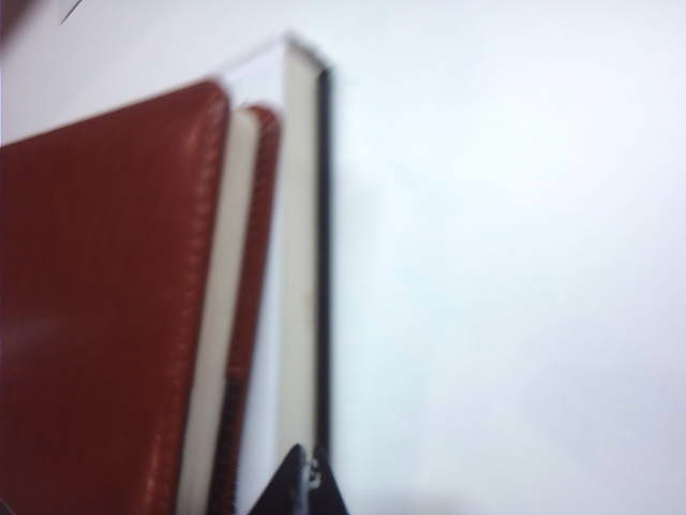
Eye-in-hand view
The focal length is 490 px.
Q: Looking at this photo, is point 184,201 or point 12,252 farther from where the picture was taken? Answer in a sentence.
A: In terms of distance to the camera, between point 184,201 and point 12,252 the larger belongs to point 12,252.
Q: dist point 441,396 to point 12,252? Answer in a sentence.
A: A straight line from point 441,396 to point 12,252 would be 18.5 centimetres long.
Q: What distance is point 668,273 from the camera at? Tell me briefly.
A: In camera coordinates, point 668,273 has a depth of 9.8 centimetres.
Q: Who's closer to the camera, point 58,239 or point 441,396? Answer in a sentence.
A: Between point 58,239 and point 441,396, the one that comes first in depth is point 441,396.
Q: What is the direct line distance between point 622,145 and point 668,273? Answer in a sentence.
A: The segment joining point 622,145 and point 668,273 has a length of 2.9 centimetres.
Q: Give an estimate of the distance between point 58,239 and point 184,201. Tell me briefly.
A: The estimated distance from point 184,201 to point 58,239 is 7.5 centimetres.
